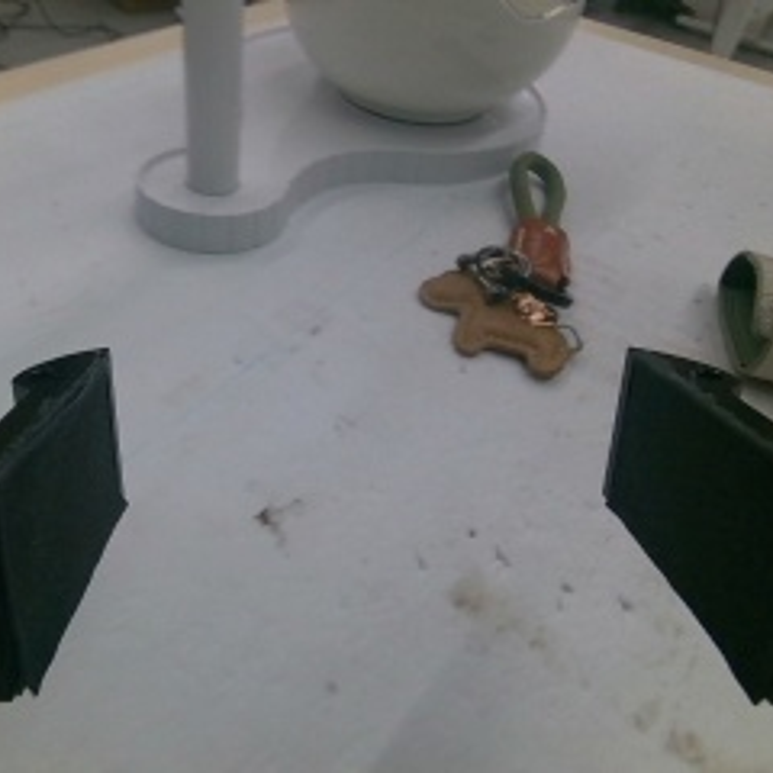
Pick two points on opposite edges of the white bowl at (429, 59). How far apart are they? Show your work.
Physical size ≈ 10.5 cm
Edge pixels: (310, 61), (552, 61)
Size in the image = 552 − 310 = 242 px
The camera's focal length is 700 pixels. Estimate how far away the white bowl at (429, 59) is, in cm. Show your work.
Depth = focal length × physical size ÷ size in the image = 700 × 10.5 ÷ 242 = 30.4 cm
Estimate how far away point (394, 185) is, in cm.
30.6
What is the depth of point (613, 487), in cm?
10.7
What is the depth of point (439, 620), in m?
0.155
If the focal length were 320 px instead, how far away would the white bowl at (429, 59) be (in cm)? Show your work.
Depth = focal length × physical size ÷ size in the image = 320 × 10.5 ÷ 242 = 13.9 cm
